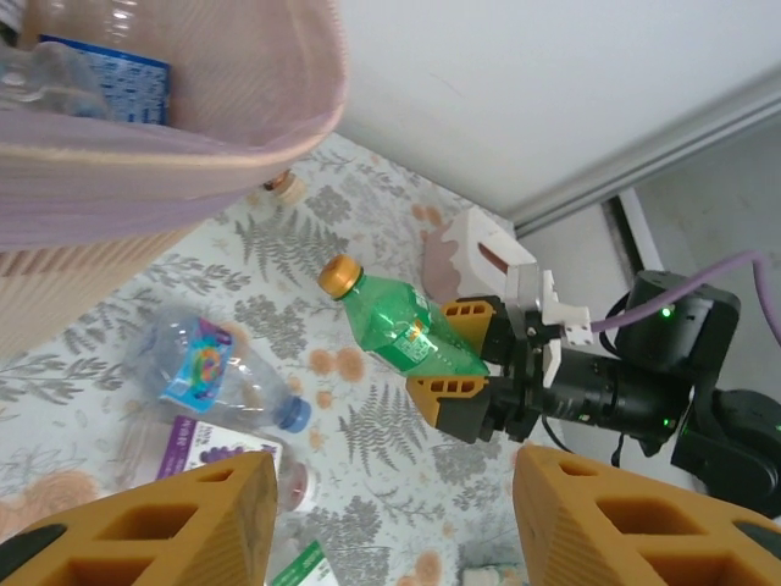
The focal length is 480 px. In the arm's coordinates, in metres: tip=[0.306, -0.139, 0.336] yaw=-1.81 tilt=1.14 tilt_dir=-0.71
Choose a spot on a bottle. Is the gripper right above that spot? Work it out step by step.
Bottle: at (397, 326)
Where the gripper would land: (38, 533)
Error right in the picture ≈ 0.153 m
Error up in the picture ≈ 0.133 m
Picture right, in the arm's axes = (cos(yaw), sin(yaw)) = (cos(-1.81), sin(-1.81)) = (-0.237, -0.972)
Picture up, in the arm's axes = (-sin(yaw), cos(yaw)) = (0.972, -0.237)
Move = error right * picture right + error up * picture up = 0.153 * (-0.237, -0.972) + 0.133 * (0.972, -0.237) = (0.093, -0.180) m
Target = tip + move = (0.306, -0.139) + (0.093, -0.180) = (0.399, -0.319) m
Length of the move = sqrt(0.093^2 + (-0.180)^2) = 0.203 m
Lined up (within 0.02 m)? 0.203 >= 0.02, so no
